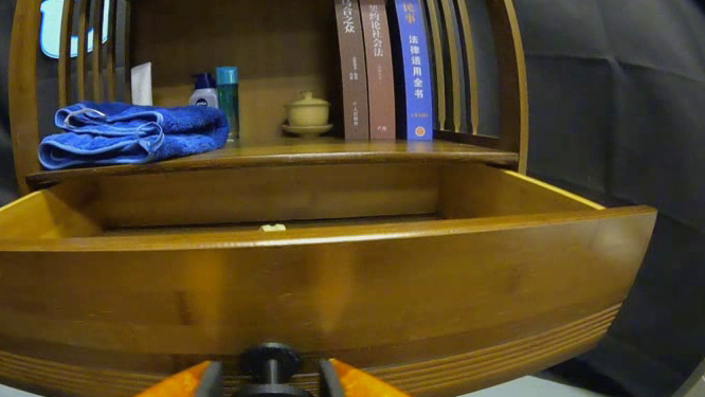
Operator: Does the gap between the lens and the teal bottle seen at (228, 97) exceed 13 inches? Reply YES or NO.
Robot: YES.
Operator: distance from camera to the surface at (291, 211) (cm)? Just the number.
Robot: 40.6
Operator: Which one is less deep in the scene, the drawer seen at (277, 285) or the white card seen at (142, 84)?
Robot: drawer
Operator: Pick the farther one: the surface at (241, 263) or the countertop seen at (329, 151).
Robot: countertop seen at (329, 151)
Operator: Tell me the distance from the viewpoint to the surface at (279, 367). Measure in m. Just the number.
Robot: 0.132
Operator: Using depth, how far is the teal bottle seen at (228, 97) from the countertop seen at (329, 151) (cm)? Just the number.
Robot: 29.6
